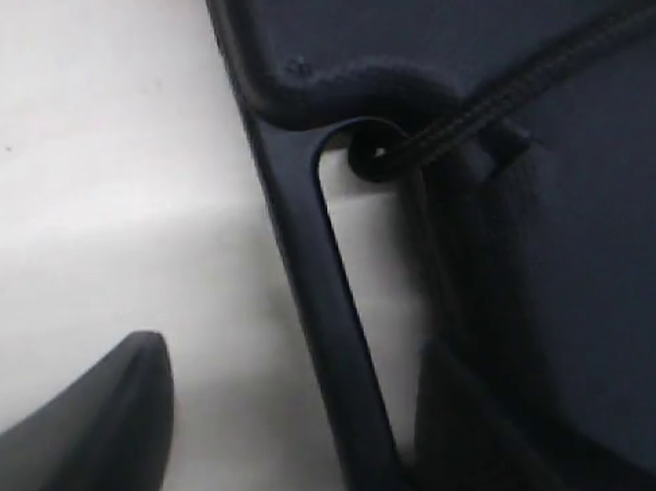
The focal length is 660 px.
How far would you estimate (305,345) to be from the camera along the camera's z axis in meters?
0.197

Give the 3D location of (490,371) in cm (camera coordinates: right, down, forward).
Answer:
(2.5, 1.9, 10.3)

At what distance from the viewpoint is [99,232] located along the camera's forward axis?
0.629 ft

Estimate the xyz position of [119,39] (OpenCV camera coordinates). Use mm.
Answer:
(-62, -61, 196)

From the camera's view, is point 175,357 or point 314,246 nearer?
point 314,246

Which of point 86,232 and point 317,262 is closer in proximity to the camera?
point 317,262

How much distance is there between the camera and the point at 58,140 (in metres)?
0.192

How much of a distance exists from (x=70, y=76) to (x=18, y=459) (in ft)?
0.484

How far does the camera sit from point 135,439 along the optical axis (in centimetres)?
9.6

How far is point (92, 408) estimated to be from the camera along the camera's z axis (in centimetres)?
8.6

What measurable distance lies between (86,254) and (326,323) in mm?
86

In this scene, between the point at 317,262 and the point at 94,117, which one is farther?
the point at 94,117

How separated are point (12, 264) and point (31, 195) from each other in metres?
0.021

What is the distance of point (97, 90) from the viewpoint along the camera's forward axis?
194 millimetres

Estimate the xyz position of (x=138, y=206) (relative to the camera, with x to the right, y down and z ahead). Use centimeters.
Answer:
(-5.6, -1.2, 19.3)

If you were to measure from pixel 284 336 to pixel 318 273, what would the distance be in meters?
0.058

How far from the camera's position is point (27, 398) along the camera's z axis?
188 millimetres

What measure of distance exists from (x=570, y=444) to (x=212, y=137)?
0.143 meters

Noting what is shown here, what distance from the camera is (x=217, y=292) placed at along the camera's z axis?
0.195 metres

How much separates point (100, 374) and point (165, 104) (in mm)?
119

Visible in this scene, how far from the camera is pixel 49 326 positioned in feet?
0.621
